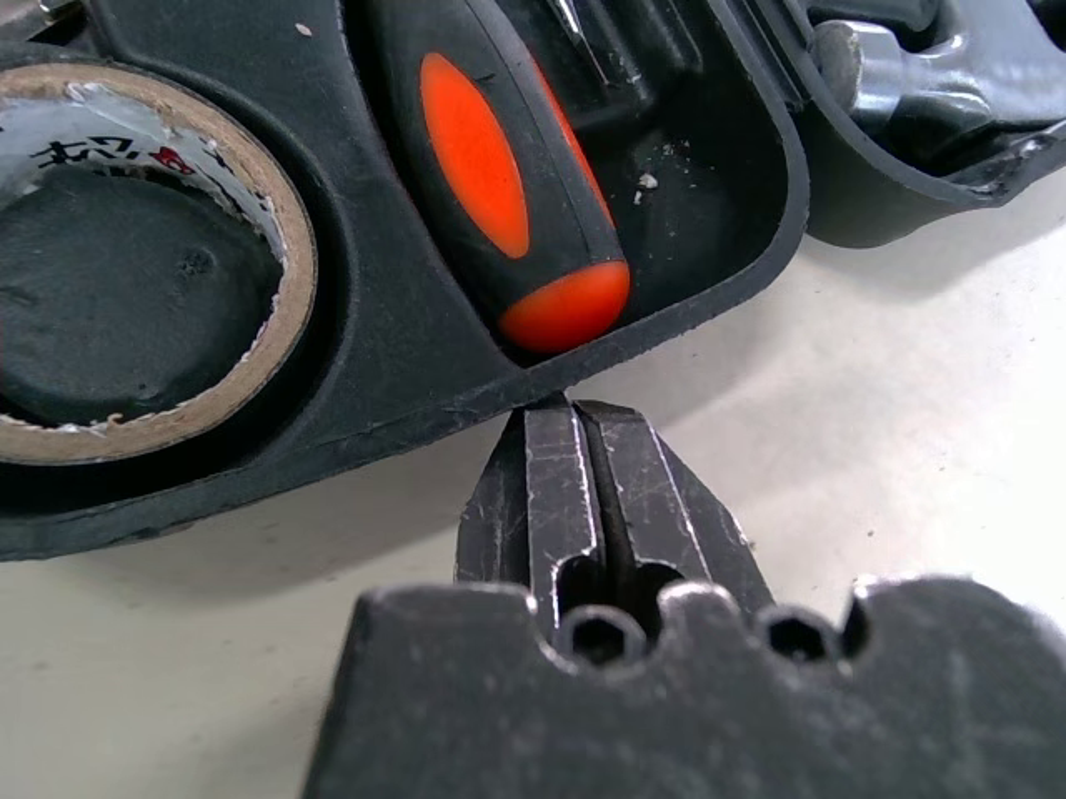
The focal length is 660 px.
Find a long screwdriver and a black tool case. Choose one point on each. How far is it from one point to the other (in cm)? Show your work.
Long screwdriver: pixel (517, 208), depth ≈ 10.2 cm
Black tool case: pixel (717, 109), depth ≈ 12.3 cm
Difference in the image plane ≈ 4.5 cm
Depth difference = 12.3 − 10.2 = 2.1 cm
Distance = √(difference in the image plane² + depth difference²) = √(4.5² + 2.1²) = 5.0 cm
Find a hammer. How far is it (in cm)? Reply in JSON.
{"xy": [993, 75], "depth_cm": 14.5}
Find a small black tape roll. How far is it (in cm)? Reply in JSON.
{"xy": [139, 290], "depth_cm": 9.5}
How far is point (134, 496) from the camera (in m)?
0.08
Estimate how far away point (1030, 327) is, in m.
0.16
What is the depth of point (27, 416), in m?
0.08
